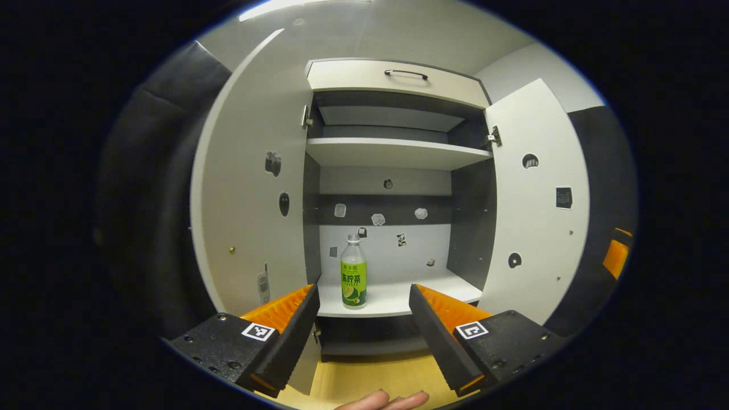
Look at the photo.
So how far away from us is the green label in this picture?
Around 36.7 cm
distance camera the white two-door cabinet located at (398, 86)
Around 34.1 cm
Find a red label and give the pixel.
Red label not visible
